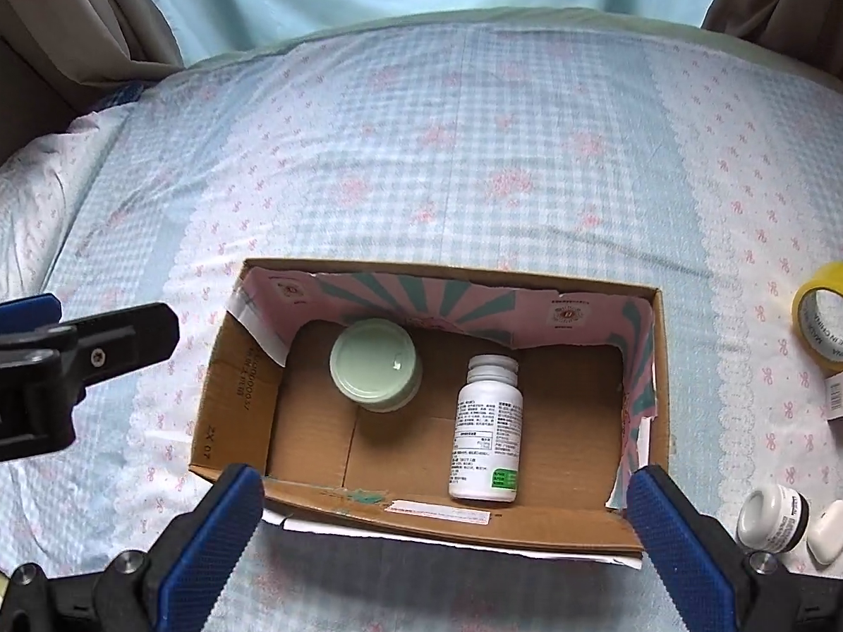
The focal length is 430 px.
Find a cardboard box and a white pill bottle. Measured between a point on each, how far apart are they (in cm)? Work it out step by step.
Cardboard box: at (333, 460), depth: about 34.7 cm
White pill bottle: at (489, 406), depth: about 30.2 cm
Difference across the image: about 13.6 cm
Depth difference = 34.7 - 30.2 = 4.5 cm
Total distance = sqrt(difference across the image^2 + depth difference^2) = sqrt(13.6^2 + 4.5^2) = 14.3 cm
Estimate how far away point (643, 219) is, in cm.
37.5
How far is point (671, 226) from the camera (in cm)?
36.9
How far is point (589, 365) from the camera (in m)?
0.338
